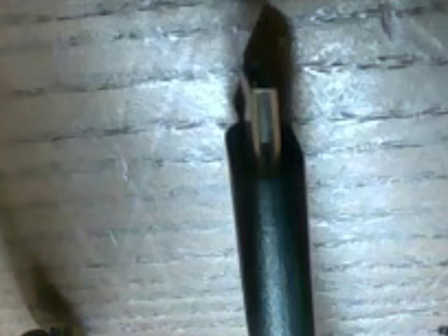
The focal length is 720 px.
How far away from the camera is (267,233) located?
0.071m

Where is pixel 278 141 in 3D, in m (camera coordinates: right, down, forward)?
(0.005, -0.003, 0.067)

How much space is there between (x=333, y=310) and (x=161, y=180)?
31mm

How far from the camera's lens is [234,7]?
60 millimetres

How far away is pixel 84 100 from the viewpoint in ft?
0.225

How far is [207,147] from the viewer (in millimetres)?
72

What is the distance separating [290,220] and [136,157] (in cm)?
1.7

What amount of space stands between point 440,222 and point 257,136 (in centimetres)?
2.6

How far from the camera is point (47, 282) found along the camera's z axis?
9.1 centimetres

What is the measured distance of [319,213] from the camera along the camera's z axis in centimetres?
7.9

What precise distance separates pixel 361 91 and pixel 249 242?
0.063ft

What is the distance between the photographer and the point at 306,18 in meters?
0.061

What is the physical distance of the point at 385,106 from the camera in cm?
6.7

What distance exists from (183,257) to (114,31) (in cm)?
3.2

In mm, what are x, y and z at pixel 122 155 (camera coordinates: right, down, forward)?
(-10, -1, 74)

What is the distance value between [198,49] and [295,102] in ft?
0.035

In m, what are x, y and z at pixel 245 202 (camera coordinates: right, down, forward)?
(0.002, 0.003, 0.071)

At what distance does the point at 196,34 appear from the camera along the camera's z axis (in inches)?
2.45
